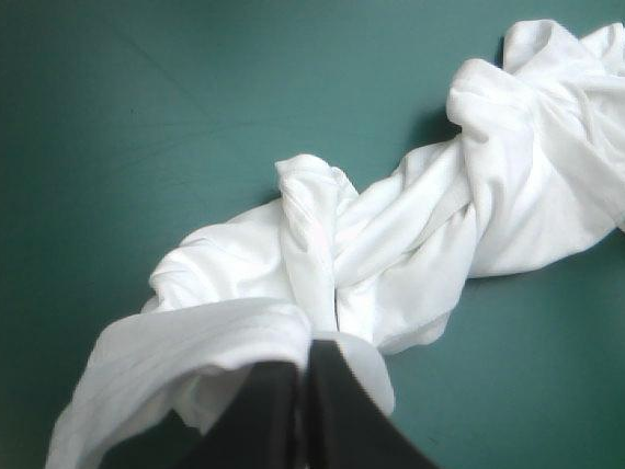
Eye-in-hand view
How much further along its pointing direction must the tool tip go to reach the level of the white cloth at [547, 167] (cm)? A rough figure will do. Write numbers in words.
twenty-two centimetres
Is the white cloth on the left or right of the gripper as seen in the photo?
right
